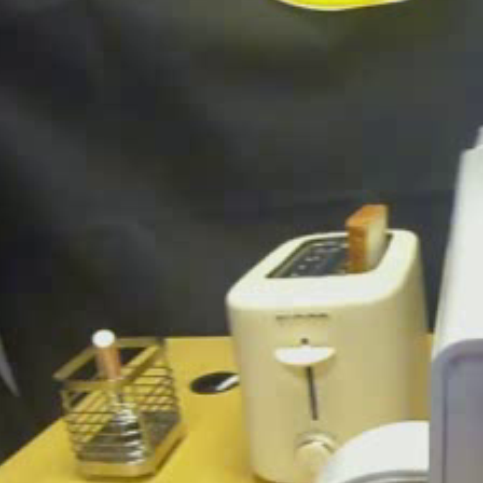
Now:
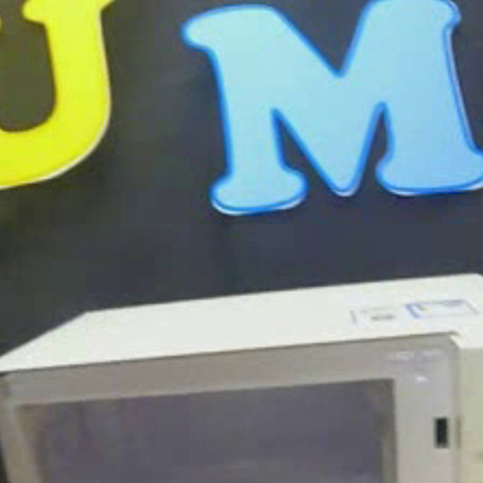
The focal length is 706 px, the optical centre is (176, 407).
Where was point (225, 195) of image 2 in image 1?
out of view
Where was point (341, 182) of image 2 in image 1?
out of view
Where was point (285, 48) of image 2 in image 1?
out of view
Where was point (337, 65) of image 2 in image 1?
out of view
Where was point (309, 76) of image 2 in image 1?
out of view
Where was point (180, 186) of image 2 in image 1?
out of view
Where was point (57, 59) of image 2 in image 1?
out of view
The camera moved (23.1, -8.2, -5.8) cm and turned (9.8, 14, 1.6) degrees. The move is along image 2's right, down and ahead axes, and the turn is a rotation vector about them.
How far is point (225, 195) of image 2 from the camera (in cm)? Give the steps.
Match in image 1: out of view, so can't triangulate
Estimated depth ≈ 81.1 cm
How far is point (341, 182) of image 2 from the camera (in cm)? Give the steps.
Match in image 1: out of view, so can't triangulate
Estimated depth ≈ 77.9 cm
